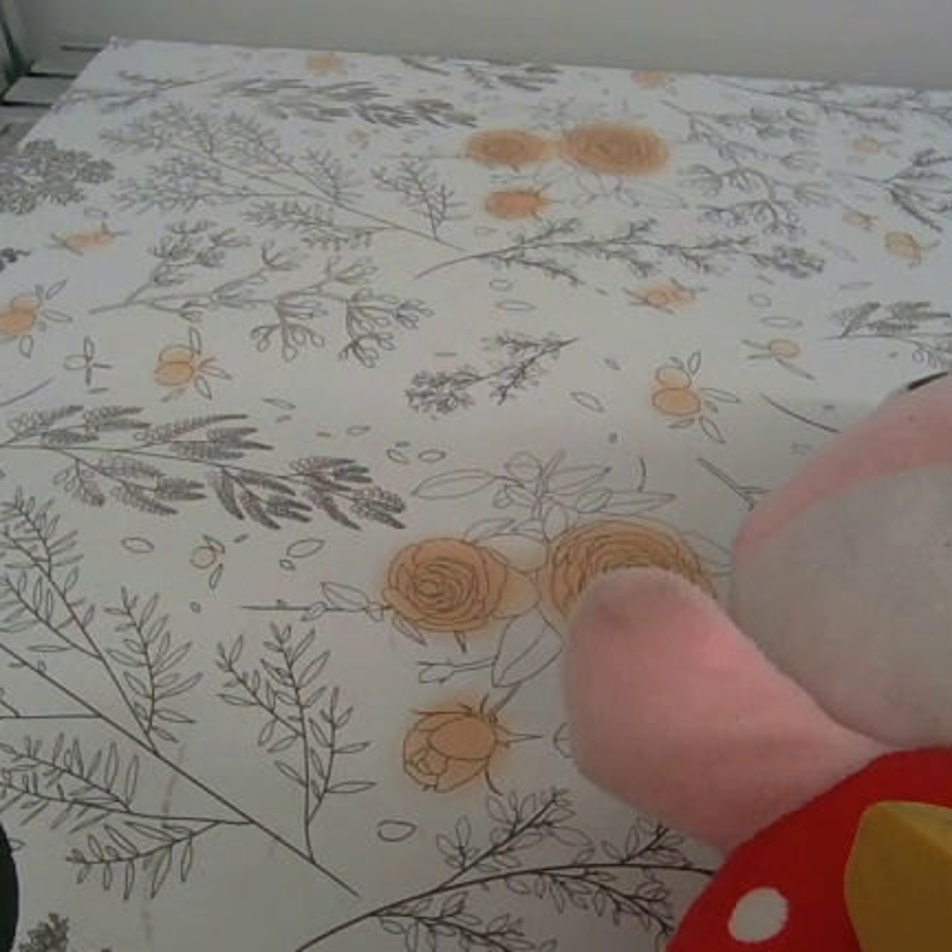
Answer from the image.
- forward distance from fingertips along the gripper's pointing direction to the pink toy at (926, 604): 1.2 inches
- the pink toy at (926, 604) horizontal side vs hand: Right
